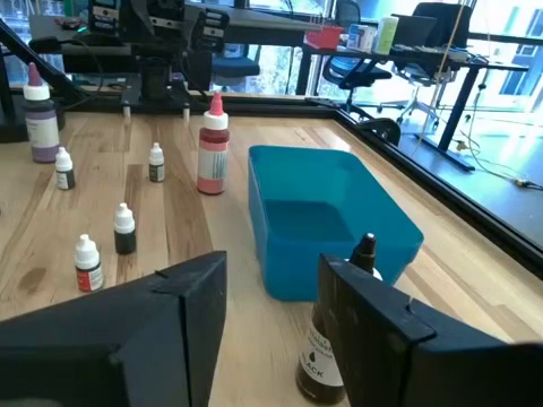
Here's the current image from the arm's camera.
What's the spatial distance between the taller purple bottle near (40, 109) and the red-tipped bottle near (214, 131)?
A: 46.1 cm
B: 21.9 cm
C: 10.4 cm
B
Actual length of the taller purple bottle near (40, 109), please.
A: 6.1 cm
B: 11.6 cm
C: 22.0 cm
D: 42.0 cm
B
